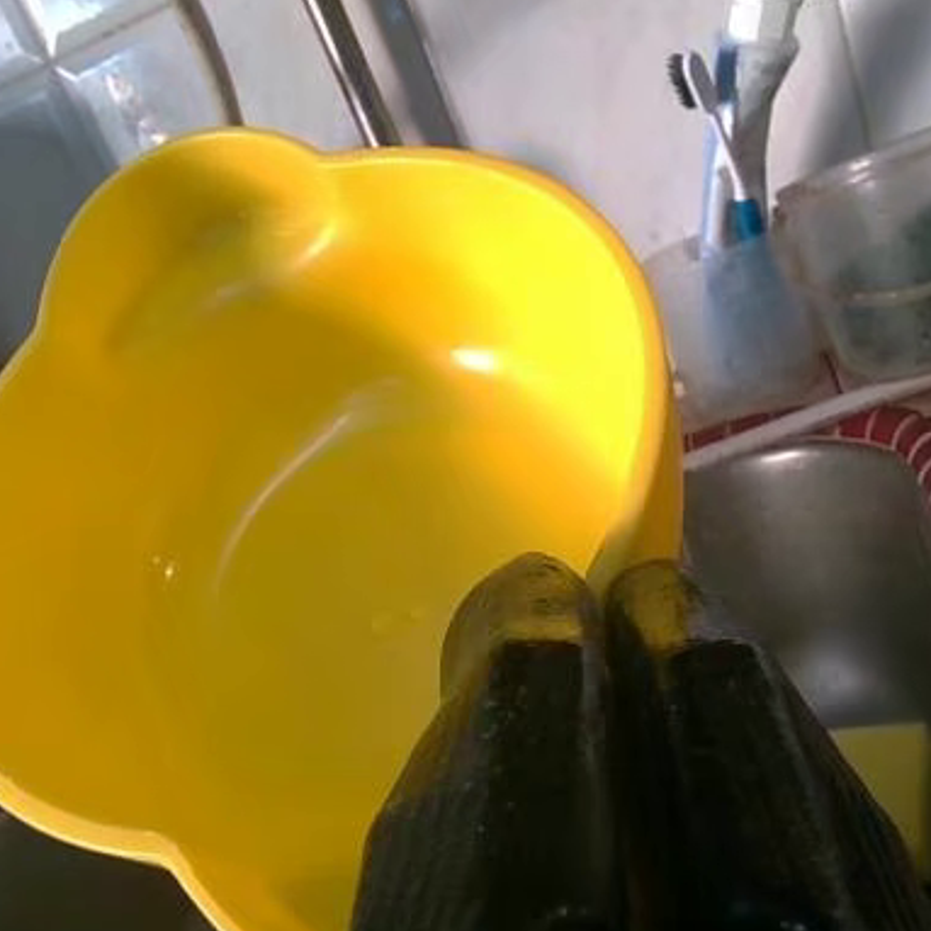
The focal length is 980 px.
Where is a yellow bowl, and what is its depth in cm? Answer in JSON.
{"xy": [314, 385], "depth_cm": 19.0}
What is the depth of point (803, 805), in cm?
6.2
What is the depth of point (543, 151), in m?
0.50
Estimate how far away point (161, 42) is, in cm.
50.6
